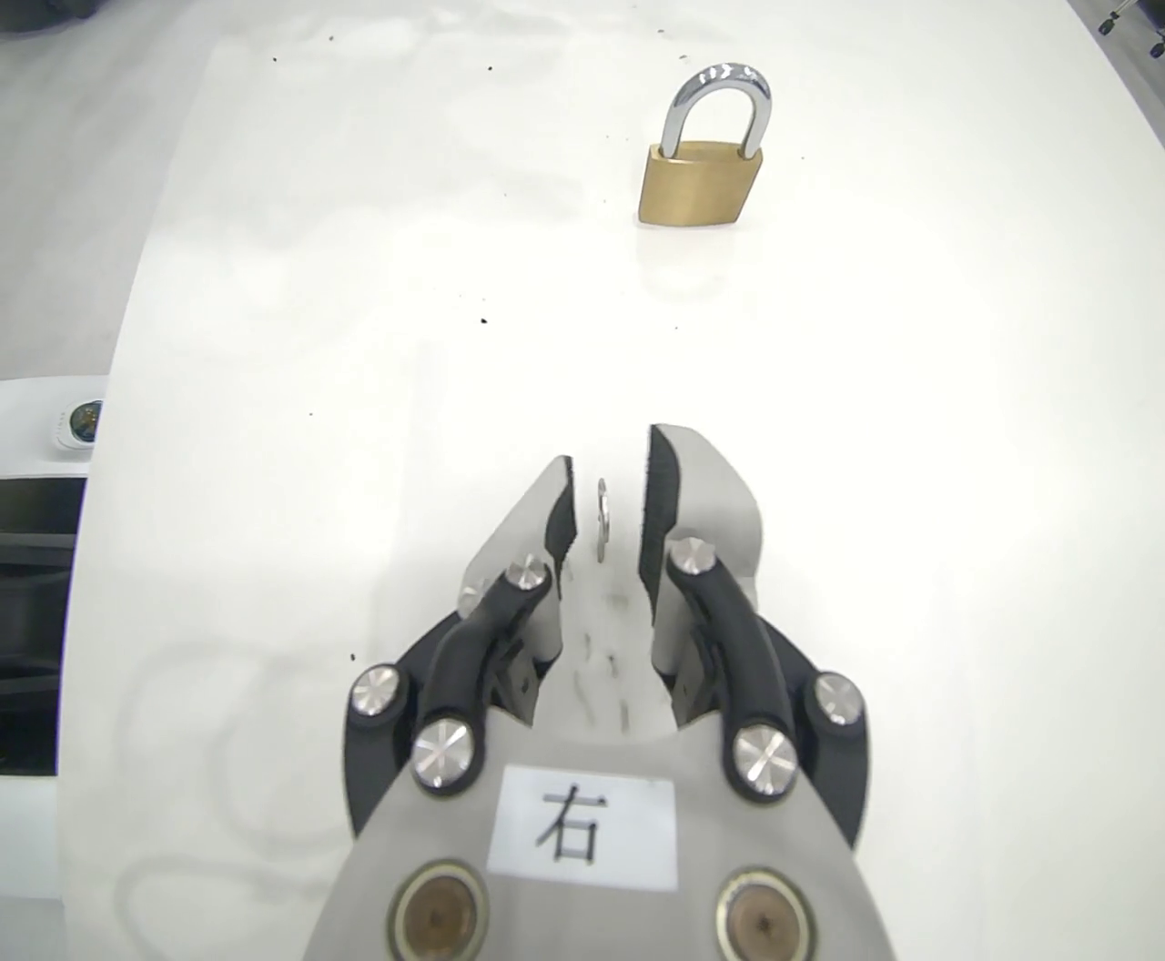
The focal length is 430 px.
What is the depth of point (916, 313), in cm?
18.2
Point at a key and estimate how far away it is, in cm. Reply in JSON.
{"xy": [602, 524], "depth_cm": 15.0}
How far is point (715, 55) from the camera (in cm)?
22.0
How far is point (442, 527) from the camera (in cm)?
15.2
